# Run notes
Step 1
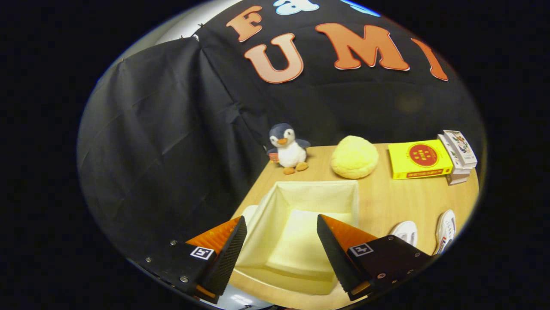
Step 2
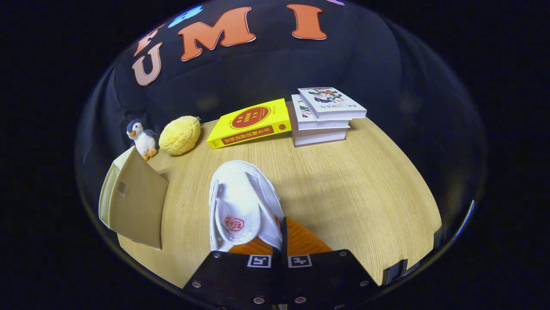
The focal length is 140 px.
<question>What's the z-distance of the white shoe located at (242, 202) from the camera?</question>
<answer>Roughly 5.2 in</answer>
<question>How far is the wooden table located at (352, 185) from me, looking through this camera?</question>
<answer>Roughly 10.5 in</answer>
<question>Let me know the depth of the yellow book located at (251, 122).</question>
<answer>Roughly 15.7 in</answer>
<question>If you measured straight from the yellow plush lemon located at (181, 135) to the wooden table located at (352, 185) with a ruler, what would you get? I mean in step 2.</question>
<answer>Roughly 20.0 in</answer>
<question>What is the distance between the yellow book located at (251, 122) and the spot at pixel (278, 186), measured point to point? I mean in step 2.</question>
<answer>Roughly 9.2 in</answer>
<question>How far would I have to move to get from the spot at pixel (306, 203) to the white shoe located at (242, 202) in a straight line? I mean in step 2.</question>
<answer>Roughly 6.3 in</answer>
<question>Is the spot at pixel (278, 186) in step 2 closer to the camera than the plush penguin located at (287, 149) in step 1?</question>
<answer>Yep</answer>
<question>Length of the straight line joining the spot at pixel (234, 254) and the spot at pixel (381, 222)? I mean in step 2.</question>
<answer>Roughly 10.5 in</answer>
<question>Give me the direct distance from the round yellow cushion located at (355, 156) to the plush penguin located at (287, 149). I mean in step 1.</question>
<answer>Roughly 10.2 in</answer>
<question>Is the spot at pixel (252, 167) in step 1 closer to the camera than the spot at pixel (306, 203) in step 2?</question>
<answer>Nope</answer>
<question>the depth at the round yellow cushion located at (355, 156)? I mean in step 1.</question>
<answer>Roughly 15.2 in</answer>
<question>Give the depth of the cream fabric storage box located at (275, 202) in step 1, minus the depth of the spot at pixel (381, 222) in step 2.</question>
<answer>5.8 in</answer>
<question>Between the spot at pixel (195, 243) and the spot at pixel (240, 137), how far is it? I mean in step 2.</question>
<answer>Roughly 13.5 in</answer>
